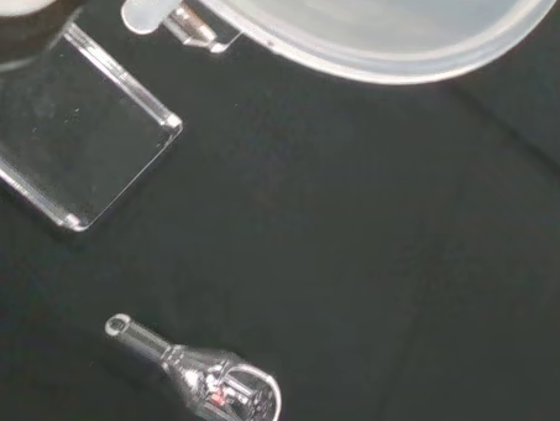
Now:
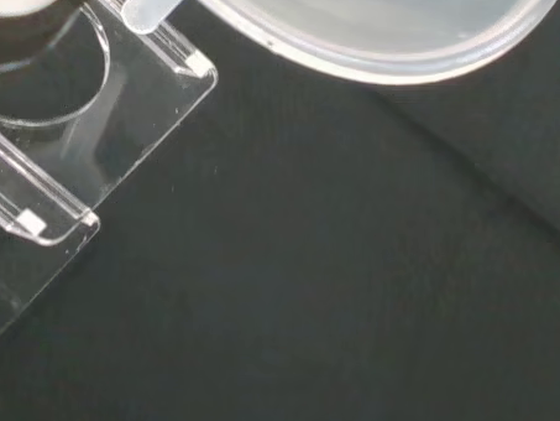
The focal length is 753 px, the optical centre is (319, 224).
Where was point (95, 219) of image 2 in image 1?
[178, 123]
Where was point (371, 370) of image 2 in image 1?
[403, 263]
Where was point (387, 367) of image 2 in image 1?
[416, 261]
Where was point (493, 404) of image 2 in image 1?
[505, 299]
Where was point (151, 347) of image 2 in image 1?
[225, 228]
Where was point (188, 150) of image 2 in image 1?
[247, 74]
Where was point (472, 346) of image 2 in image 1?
[486, 250]
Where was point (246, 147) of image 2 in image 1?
[294, 75]
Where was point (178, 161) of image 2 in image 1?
[240, 82]
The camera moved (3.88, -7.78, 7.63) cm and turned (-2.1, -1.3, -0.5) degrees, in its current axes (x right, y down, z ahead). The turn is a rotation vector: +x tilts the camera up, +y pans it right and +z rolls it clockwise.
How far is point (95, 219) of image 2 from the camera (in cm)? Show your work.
Same point in image 1: (178, 123)
Lens distortion: small
Without the rotation = (178, 123) rotated by (2.1, 1.3, 0.5) degrees = (196, 94)
Parallax in y = 94 - 219 = -125 px
Pixels from centre = 94 - 224 = -130 px
Depth = (focal length · move down - pixels from centre · move ahead) / parallax = (753 · (-7.78) - (-130) · 7.63) / (-125) = (-5858.34 - (-991.9)) / (-125) = -4866.44 / (-125) = 38.9 cm
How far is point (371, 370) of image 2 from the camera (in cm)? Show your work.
Same point in image 1: (403, 263)
Lens distortion: small
Without the rotation = (403, 263) rotated by (2.1, 1.3, 0.5) degrees = (420, 236)
Parallax in y = 236 - 370 = -134 px
Pixels from centre = 236 - 224 = 12 px
Depth = (focal length · move down - pixels from centre · move ahead) / parallax = (753 · (-7.78) - 12 · 7.63) / (-134) = (-5858.34 - 91.56) / (-134) = -5949.9 / (-134) = 44.4 cm
